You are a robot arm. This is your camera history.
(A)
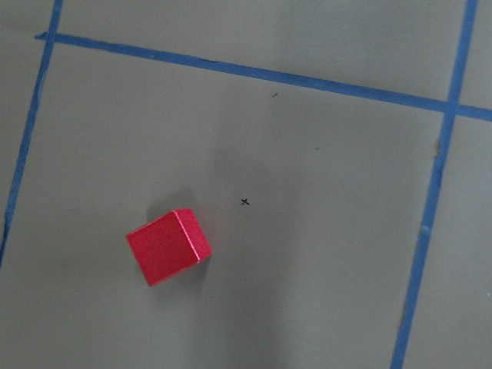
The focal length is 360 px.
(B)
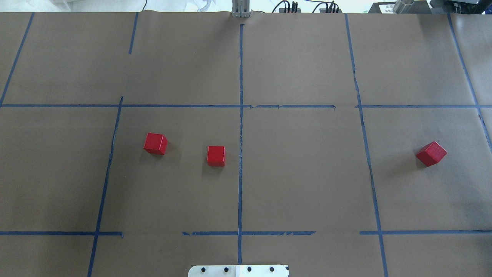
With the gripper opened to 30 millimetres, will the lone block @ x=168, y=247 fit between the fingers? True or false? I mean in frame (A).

false

